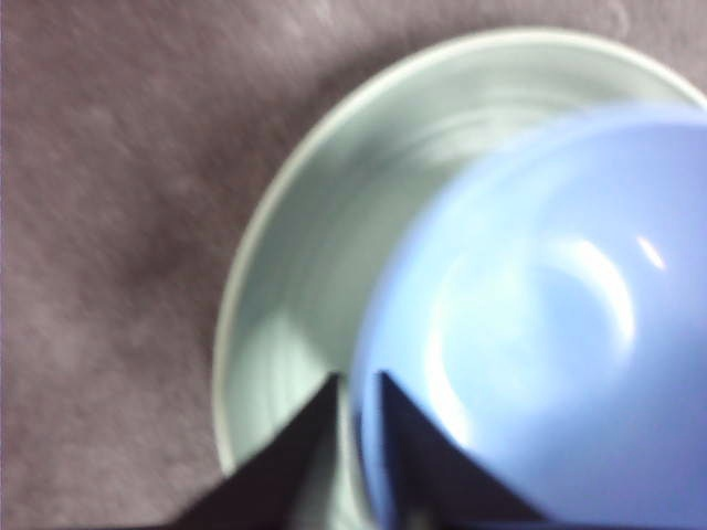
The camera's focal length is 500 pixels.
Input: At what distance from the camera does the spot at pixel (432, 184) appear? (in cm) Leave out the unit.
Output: 16.8
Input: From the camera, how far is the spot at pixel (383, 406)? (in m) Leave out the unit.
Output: 0.103
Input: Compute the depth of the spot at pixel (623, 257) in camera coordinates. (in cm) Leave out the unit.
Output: 15.9
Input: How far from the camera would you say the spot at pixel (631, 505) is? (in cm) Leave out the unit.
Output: 14.9
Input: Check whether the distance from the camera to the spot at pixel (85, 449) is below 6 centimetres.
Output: no
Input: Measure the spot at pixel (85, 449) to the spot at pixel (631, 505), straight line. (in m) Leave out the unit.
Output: 0.159
